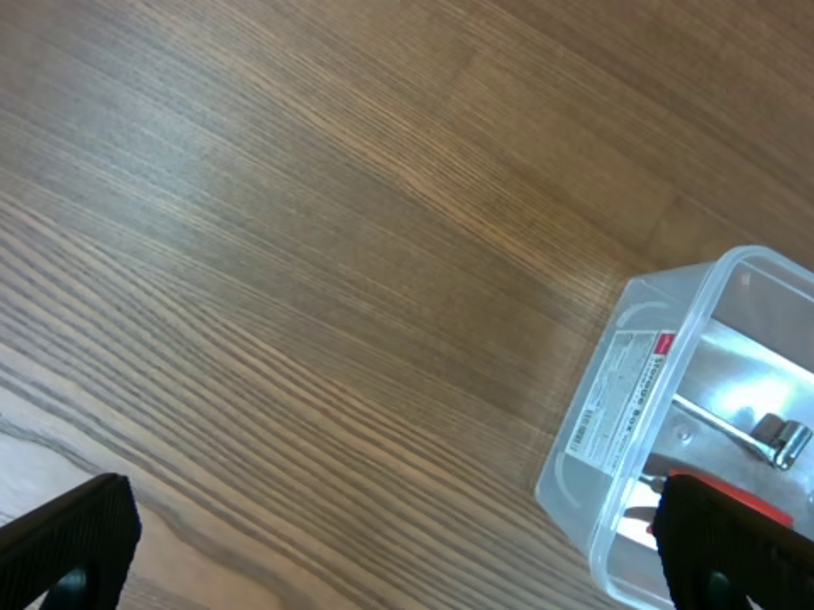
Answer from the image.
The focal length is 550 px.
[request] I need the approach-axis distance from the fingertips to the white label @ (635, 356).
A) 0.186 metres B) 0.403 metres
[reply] A) 0.186 metres
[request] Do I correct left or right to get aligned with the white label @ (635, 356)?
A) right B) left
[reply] A) right
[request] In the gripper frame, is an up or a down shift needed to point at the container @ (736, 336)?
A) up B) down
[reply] B) down
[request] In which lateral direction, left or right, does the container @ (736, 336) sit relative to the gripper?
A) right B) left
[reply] A) right
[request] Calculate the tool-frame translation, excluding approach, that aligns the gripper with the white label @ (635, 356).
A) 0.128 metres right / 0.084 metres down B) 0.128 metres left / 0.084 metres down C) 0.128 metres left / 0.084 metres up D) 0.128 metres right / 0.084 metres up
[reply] A) 0.128 metres right / 0.084 metres down
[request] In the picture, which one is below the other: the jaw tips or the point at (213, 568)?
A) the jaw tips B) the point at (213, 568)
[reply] B) the point at (213, 568)
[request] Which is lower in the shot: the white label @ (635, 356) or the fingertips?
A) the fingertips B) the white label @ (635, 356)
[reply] A) the fingertips
